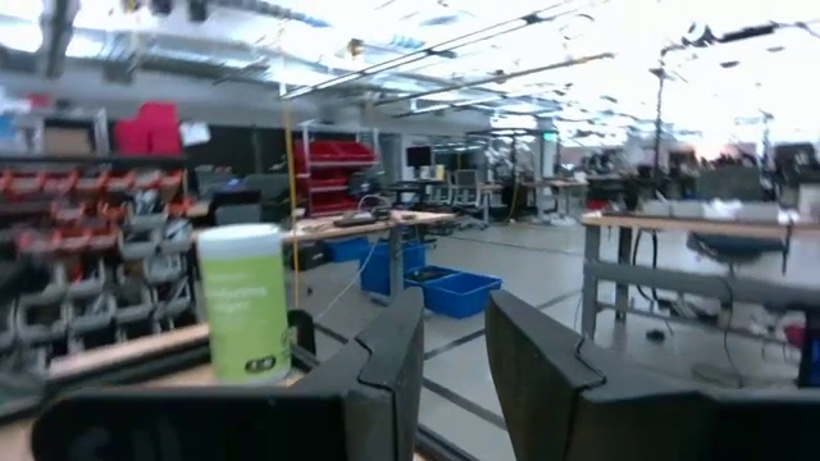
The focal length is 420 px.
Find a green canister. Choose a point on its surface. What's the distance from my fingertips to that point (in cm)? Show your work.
Where the fingertips would meet: at (452, 304), depth ~ 10.9 cm
Green canister: at (244, 302), depth ~ 53.8 cm
Forward = object depth - fingertip depth = 53.8 - 10.9 = 42.9 cm
Right of the fingertips ~ -22.9 cm
Down from the fingertips ~ 7.2 cm
Total distance = sqrt(forward**2 + right**2 + down**2) = sqrt(42.9**2 + (-22.9)**2 + 7.2**2) = 49.2 cm
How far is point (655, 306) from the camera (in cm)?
255.7
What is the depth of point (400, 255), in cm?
297.3
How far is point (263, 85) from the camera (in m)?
4.613
